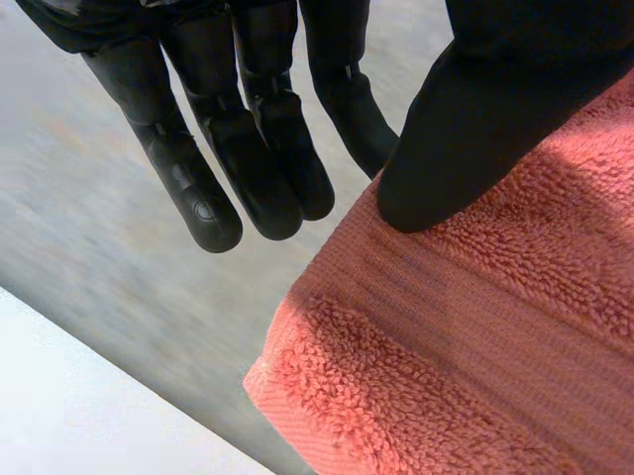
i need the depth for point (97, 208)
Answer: Close to 0.547 metres.
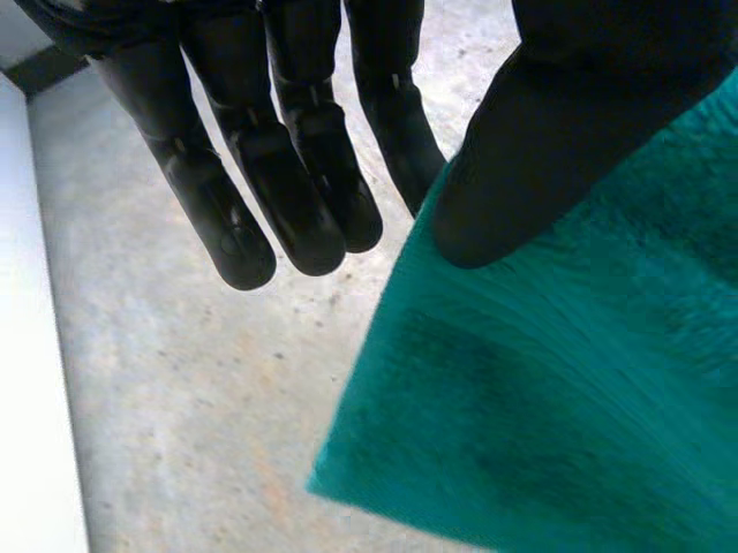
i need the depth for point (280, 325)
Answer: Close to 0.621 metres.
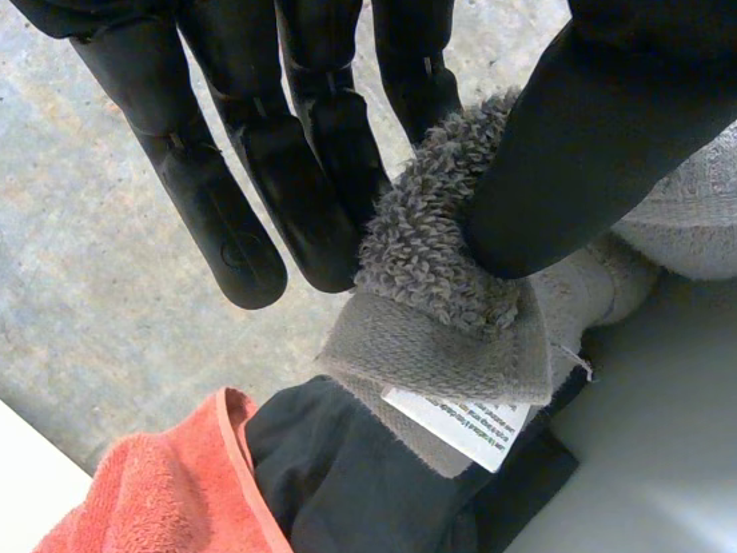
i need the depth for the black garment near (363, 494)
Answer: Close to 0.249 metres.
